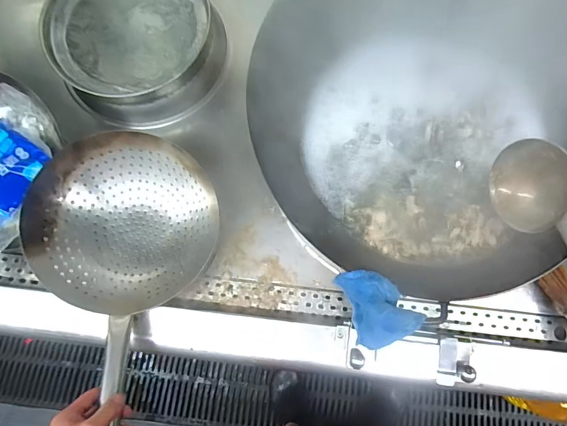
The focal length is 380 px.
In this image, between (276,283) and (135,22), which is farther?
(135,22)

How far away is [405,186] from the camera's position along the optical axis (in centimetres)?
58.2

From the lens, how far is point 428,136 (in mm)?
598

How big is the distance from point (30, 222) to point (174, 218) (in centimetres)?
21.7

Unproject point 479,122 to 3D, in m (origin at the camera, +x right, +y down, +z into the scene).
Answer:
(0.318, -0.145, 0.595)

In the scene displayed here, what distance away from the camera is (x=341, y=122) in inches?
24.31

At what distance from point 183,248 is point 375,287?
0.37 meters

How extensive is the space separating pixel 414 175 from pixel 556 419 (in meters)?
1.16

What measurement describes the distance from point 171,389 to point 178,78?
3.565 ft

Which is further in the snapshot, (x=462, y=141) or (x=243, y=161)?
(x=243, y=161)

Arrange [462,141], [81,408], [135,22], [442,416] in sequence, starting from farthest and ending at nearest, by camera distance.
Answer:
[442,416] > [135,22] > [462,141] > [81,408]

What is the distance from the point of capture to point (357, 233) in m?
0.57

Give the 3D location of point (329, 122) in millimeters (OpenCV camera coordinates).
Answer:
(78, -149, 633)

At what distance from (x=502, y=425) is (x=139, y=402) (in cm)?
126.0

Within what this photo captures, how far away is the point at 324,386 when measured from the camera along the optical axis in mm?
1304

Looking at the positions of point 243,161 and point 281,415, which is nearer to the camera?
point 243,161

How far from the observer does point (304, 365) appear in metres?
0.59

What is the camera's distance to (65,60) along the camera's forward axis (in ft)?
2.45

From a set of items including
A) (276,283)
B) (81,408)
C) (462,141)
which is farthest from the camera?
(276,283)

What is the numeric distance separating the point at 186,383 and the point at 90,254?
85.0cm

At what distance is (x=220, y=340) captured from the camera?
135.8 cm

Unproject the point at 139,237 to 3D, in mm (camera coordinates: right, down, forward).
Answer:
(-259, 47, 715)

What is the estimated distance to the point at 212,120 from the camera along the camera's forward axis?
2.640 ft
